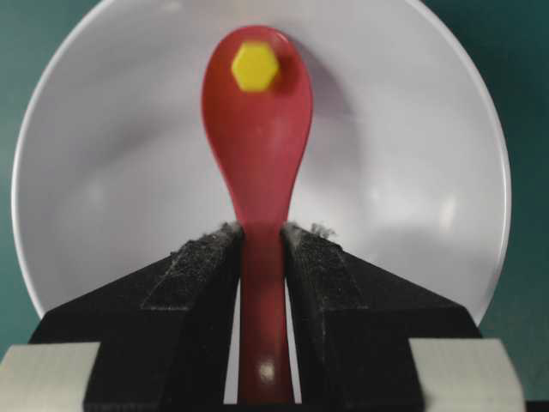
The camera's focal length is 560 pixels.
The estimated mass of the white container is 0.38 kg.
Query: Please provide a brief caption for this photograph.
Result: Gripper holding a utensil above a dish
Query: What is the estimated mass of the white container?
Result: The estimated mass of the white container is 0.38 kg.
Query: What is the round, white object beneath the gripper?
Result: It is a bowl.
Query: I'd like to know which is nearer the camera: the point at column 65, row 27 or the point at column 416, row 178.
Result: point at column 416, row 178
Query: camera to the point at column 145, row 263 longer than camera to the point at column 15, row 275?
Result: No.
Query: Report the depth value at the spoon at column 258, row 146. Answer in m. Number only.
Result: 0.165
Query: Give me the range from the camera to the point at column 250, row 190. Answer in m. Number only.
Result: 0.156
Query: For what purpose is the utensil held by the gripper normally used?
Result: It is normally used for scooping, stirring or eating food.
